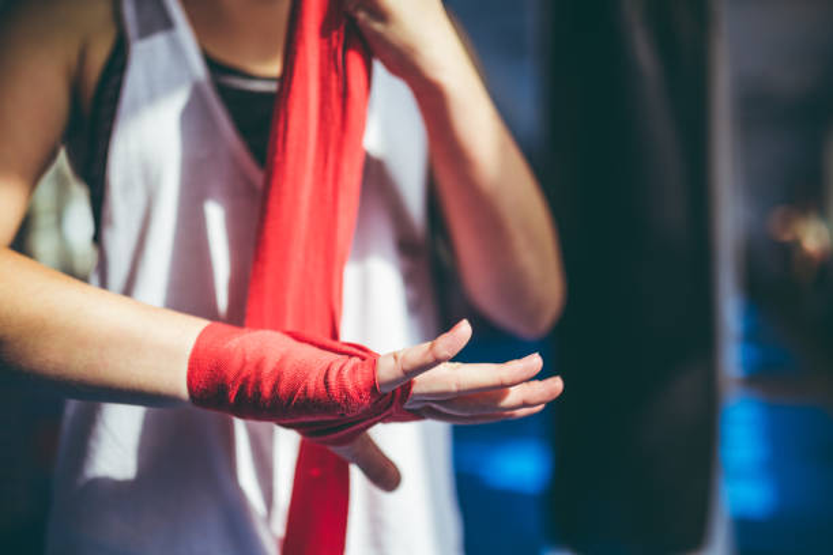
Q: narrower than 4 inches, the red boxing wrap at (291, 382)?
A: yes
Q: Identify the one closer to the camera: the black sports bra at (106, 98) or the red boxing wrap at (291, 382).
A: red boxing wrap
